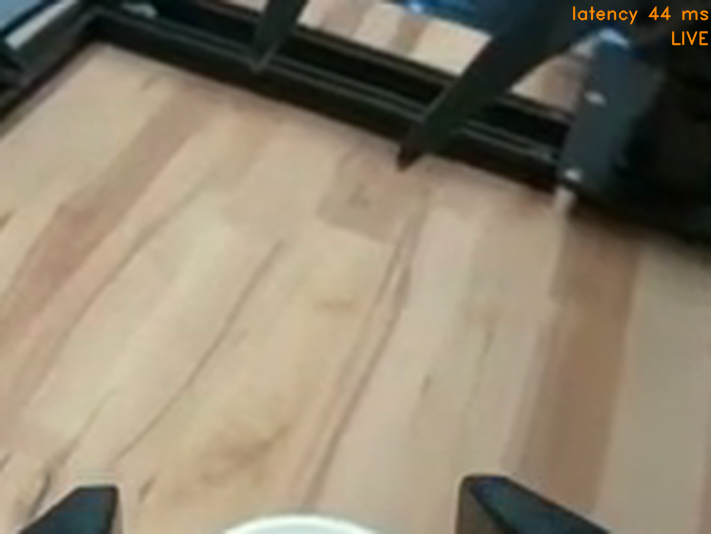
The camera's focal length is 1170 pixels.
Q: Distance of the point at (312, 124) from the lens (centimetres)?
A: Around 73.2 cm
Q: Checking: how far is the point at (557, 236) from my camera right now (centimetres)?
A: Around 69.6 cm
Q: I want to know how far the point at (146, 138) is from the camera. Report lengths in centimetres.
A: Around 67.3 cm
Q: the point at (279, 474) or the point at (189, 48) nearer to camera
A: The point at (279, 474)
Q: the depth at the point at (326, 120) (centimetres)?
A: Around 73.7 cm
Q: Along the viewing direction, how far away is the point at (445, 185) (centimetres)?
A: Around 71.1 cm
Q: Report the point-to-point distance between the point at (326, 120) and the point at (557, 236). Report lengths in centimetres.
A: Around 15.7 cm
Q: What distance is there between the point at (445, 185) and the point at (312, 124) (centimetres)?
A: Around 9.1 cm
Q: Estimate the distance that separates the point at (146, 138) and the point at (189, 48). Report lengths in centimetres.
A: Around 9.8 cm
